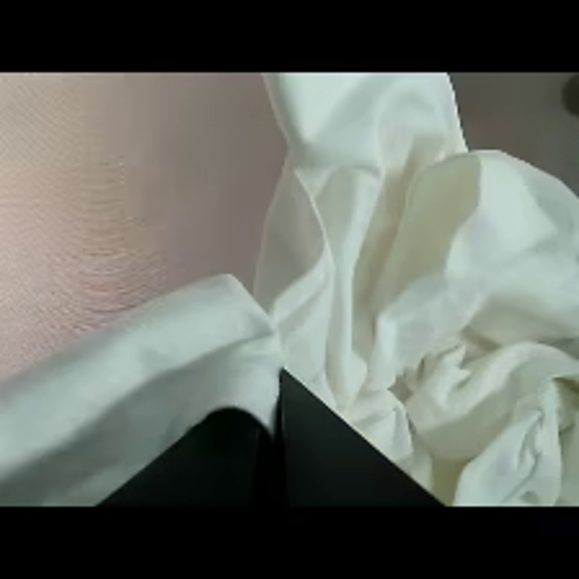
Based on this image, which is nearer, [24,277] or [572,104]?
[24,277]

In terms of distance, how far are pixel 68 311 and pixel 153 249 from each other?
3.2 centimetres

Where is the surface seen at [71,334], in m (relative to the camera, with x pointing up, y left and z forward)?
(-0.010, 0.056, 0.173)

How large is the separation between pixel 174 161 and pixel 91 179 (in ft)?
0.094

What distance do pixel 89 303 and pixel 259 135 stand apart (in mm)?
82

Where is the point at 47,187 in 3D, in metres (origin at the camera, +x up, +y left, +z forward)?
(0.030, 0.058, 0.163)

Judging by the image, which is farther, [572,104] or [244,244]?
[572,104]

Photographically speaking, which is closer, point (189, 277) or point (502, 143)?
point (189, 277)

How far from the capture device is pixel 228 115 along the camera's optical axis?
0.659 feet

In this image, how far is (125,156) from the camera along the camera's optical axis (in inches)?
6.97

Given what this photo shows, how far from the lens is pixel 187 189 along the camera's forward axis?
19.4 cm

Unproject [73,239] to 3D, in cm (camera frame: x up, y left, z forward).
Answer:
(1.7, 5.4, 17.0)

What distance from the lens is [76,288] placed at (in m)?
0.173

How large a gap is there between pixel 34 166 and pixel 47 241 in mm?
20

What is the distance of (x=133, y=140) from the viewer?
0.178 metres

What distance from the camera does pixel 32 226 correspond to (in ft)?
0.532

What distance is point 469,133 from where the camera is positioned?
0.311m

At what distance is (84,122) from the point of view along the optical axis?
0.167 meters

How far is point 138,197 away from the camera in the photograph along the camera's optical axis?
18.2cm

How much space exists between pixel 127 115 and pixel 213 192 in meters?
0.038
